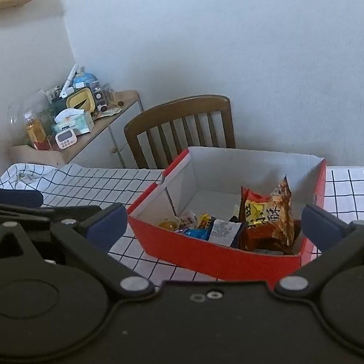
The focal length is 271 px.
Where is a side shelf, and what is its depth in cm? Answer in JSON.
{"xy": [106, 121], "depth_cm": 107.4}
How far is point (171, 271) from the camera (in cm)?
40.8
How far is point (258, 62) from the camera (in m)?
1.12
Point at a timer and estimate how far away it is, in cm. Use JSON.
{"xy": [65, 138], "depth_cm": 88.8}
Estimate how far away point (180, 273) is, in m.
0.40
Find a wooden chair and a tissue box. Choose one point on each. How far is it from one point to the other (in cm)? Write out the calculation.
Wooden chair: pixel (181, 128), depth ≈ 115.5 cm
Tissue box: pixel (74, 121), depth ≈ 94.5 cm
Offset in the image plane ≈ 40.1 cm
Depth offset = 115.5 - 94.5 = 21.0 cm
Distance = √(offset in the image plane² + depth offset²) = √(40.1² + 21.0²) = 45.3 cm
